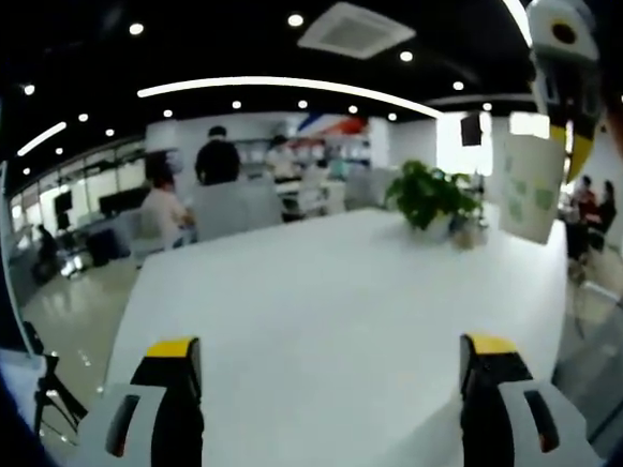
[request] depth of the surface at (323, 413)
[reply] Depth: 23.0 centimetres.
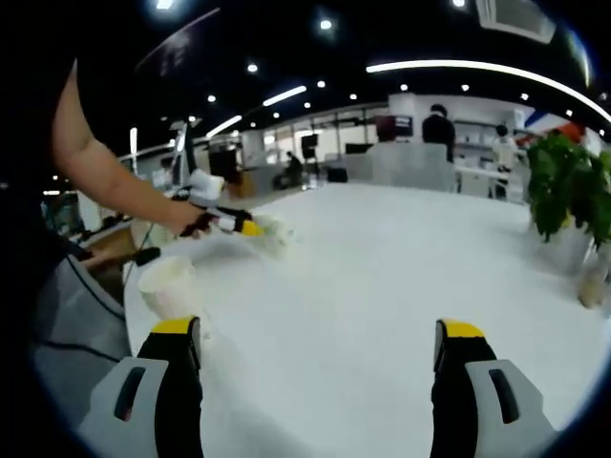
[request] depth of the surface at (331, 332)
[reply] Depth: 22.0 centimetres.
